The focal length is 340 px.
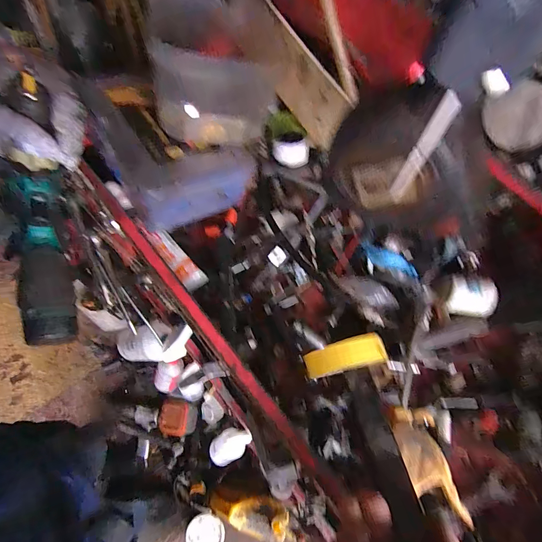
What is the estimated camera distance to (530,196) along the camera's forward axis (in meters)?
0.376

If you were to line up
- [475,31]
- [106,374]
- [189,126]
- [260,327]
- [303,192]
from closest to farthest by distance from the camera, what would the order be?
1. [475,31]
2. [189,126]
3. [260,327]
4. [303,192]
5. [106,374]

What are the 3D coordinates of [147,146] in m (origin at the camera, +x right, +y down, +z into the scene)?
(-0.115, -0.113, 0.321)

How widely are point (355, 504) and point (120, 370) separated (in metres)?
1.224

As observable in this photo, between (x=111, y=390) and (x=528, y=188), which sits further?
(x=111, y=390)

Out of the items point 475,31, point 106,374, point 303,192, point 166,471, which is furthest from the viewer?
point 106,374

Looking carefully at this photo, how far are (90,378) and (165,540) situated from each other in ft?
2.117

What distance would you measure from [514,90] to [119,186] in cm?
38.3

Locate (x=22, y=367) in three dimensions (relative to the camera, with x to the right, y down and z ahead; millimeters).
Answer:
(-1004, 390, 1254)

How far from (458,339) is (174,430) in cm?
110.5

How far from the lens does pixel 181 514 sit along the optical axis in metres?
1.029

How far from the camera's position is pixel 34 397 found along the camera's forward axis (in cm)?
121.1

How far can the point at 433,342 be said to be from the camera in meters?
0.325

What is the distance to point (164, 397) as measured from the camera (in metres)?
1.183

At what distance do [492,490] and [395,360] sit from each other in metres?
0.135

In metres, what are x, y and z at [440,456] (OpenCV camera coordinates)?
(0.140, 0.156, 0.277)

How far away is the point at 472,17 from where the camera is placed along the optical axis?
113 millimetres

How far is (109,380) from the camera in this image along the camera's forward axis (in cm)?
122.2

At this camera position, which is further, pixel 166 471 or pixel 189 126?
pixel 166 471

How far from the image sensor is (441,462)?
275mm

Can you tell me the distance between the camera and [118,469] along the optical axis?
43.61 inches

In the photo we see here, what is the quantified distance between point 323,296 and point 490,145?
8.89 inches

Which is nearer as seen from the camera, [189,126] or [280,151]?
[189,126]
